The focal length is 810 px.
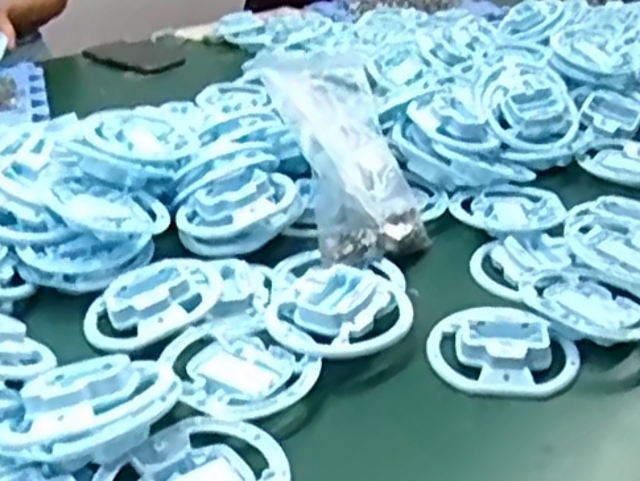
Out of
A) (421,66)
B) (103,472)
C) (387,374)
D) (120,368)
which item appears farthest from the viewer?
(421,66)

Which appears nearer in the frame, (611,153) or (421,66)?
(611,153)

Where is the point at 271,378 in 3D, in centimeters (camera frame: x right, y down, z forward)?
(-3.3, 9.2, 54.1)

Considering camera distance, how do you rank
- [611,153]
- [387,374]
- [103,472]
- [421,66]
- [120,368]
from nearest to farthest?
[103,472]
[120,368]
[387,374]
[611,153]
[421,66]

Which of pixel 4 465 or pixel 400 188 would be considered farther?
pixel 400 188

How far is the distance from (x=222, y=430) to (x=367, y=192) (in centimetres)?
28.5

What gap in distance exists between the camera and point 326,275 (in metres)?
0.61

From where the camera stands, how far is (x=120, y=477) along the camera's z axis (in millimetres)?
468

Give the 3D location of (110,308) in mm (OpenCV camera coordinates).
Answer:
(-157, 51, 611)

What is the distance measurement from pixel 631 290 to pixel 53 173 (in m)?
0.49

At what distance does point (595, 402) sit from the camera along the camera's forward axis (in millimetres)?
534

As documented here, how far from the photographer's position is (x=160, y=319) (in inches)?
23.29

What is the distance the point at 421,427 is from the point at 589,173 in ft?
1.42

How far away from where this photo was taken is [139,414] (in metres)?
0.47

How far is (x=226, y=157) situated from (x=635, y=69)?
501mm

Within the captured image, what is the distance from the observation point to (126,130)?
2.631 ft

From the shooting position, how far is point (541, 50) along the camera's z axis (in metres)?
0.96

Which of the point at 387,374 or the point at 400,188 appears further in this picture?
the point at 400,188

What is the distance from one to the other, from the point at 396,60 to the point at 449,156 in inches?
12.73

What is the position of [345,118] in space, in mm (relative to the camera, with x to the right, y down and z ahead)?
(23, -110, 728)

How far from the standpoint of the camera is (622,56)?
3.091 feet

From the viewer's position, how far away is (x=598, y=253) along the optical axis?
2.157 ft

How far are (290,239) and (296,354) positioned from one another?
0.20 metres
